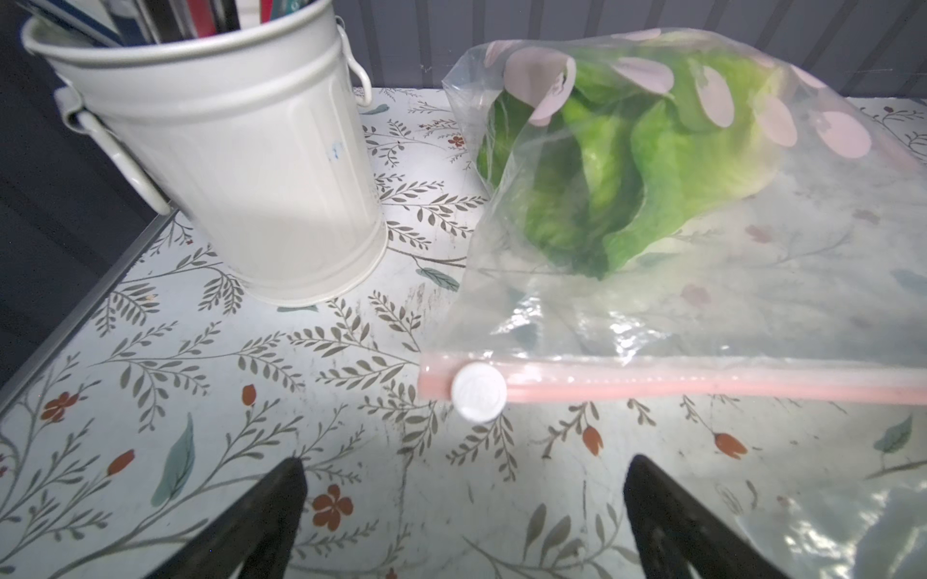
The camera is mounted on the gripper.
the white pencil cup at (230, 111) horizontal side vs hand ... Left
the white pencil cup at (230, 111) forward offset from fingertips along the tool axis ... 58 mm
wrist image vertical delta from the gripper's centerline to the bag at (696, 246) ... Up by 20 mm
